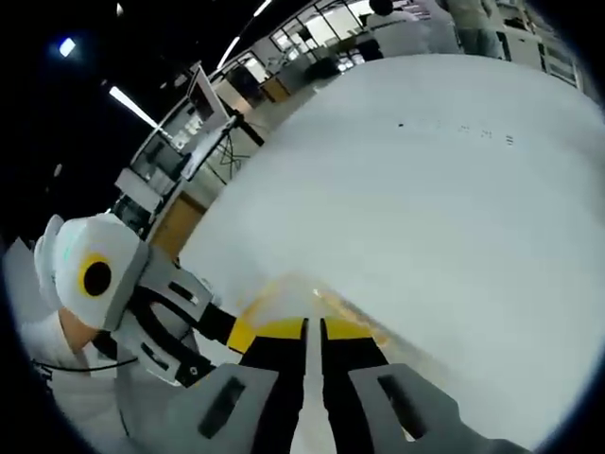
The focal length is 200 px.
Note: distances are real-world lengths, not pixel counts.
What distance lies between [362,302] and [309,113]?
63.6 centimetres

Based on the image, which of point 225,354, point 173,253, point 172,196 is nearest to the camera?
point 225,354

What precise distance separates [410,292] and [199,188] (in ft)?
7.358

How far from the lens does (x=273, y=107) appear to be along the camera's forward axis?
3.797 meters

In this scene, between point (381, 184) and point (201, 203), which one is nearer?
point (381, 184)

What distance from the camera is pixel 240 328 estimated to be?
117 mm

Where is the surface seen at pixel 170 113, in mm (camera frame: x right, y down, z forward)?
(-2787, -2336, 2771)

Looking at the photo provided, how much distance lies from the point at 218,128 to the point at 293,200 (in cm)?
50.5

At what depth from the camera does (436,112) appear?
0.287m

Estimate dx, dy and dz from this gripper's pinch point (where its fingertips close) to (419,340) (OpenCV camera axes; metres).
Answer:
(0.093, 0.049, 0.022)

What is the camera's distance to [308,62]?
3.469 m

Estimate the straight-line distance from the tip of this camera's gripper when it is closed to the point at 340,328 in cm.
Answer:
2.9

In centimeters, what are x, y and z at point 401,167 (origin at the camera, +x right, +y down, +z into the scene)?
(13.8, -9.5, 27.1)

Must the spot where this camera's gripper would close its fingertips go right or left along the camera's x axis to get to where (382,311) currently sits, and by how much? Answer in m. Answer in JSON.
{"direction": "right", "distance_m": 0.064}

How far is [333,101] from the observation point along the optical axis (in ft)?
1.845

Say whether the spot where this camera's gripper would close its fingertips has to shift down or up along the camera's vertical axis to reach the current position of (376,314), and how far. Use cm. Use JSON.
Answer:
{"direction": "down", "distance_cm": 3.2}

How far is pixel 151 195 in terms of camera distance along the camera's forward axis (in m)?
2.697

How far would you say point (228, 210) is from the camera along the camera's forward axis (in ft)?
1.730

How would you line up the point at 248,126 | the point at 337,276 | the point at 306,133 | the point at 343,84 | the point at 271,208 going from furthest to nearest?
the point at 248,126
the point at 343,84
the point at 306,133
the point at 271,208
the point at 337,276

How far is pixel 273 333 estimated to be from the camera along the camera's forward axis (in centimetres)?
8.1

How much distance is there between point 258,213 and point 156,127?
424.3cm

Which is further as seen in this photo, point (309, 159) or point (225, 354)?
point (309, 159)

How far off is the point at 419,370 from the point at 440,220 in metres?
0.164

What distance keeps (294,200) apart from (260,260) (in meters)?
0.126

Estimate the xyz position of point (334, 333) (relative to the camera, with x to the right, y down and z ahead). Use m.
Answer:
(0.013, 0.054, 0.095)

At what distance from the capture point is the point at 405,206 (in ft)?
0.773

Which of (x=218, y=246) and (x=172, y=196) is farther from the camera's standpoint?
(x=172, y=196)
